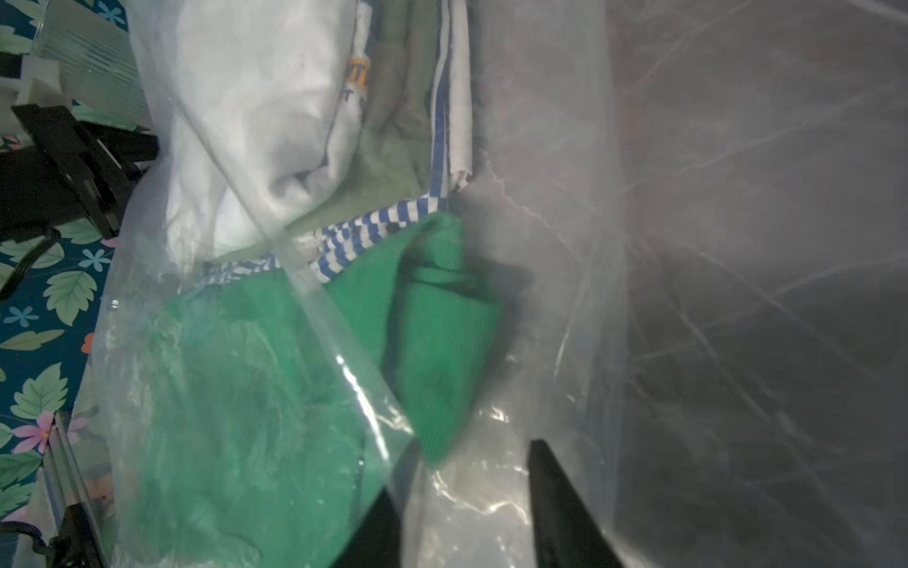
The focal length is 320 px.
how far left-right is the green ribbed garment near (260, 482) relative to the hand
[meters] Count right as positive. -0.110
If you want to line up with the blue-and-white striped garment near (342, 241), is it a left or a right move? left
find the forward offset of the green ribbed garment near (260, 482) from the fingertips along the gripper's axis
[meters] 0.044
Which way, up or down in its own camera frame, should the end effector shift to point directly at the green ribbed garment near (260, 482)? down
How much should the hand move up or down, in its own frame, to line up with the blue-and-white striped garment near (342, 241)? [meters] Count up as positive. 0.040
